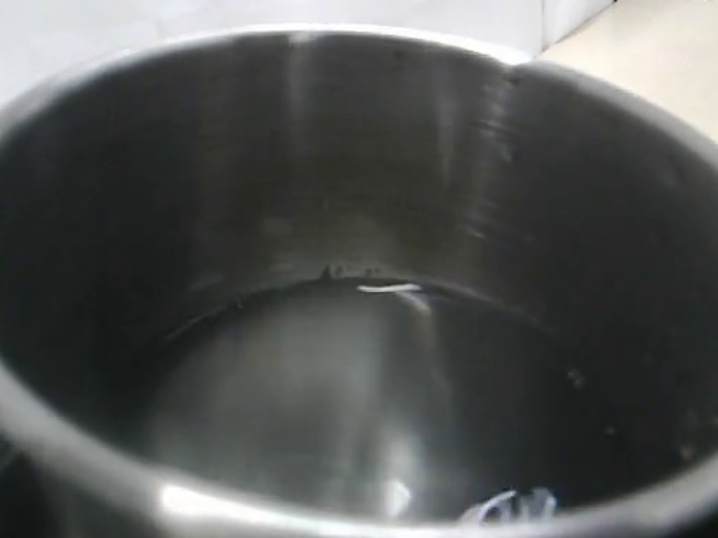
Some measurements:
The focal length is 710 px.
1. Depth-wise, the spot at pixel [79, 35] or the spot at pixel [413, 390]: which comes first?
The spot at pixel [413, 390].
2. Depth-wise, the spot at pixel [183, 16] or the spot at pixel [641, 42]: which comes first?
The spot at pixel [183, 16].
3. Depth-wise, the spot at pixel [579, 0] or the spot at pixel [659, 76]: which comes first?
The spot at pixel [659, 76].
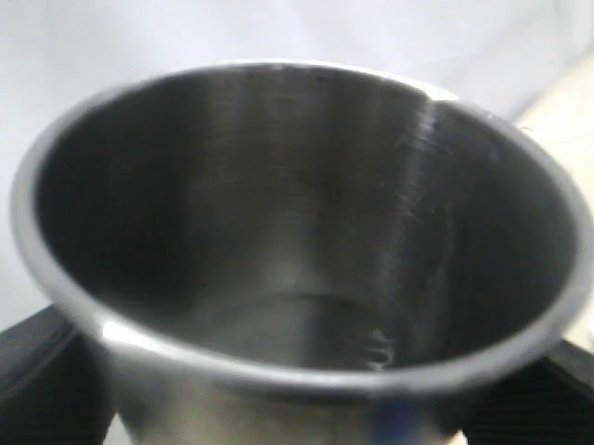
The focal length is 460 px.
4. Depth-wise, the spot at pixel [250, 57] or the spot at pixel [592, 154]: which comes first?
The spot at pixel [250, 57].
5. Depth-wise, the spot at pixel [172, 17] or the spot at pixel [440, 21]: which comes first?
The spot at pixel [172, 17].
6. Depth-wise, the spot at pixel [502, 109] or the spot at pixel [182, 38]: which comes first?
The spot at pixel [182, 38].
